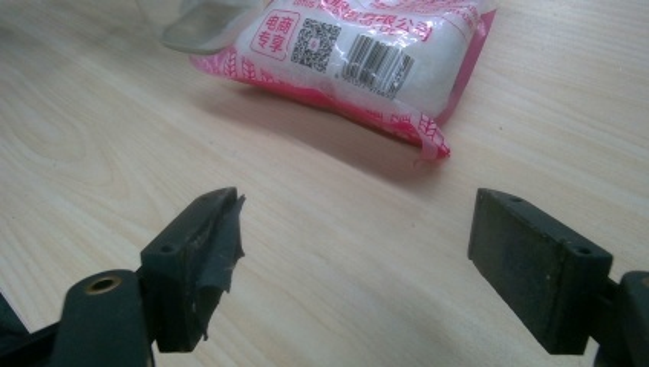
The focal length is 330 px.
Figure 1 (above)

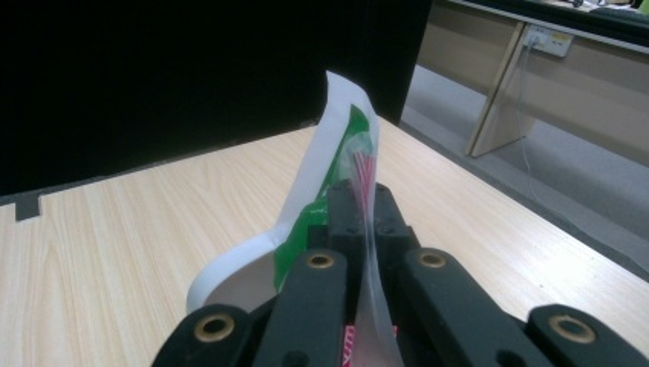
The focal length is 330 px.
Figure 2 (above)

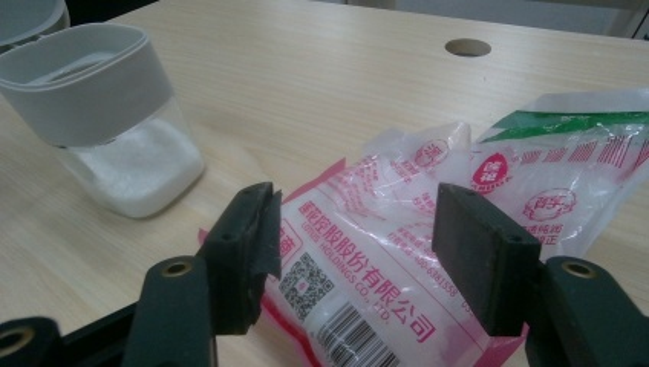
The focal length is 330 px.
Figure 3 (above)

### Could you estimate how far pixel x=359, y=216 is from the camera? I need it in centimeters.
15.0

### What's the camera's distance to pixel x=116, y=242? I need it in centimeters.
22.4

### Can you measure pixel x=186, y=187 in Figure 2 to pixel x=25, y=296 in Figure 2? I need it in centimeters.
18.6

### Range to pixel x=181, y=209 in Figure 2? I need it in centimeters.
39.7

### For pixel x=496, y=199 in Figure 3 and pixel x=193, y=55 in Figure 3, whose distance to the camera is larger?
pixel x=193, y=55 in Figure 3

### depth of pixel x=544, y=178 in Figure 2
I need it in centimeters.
179.9

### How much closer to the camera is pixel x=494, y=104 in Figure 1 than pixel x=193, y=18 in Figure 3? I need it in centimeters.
33.7

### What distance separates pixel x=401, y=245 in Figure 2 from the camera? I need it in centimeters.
8.0

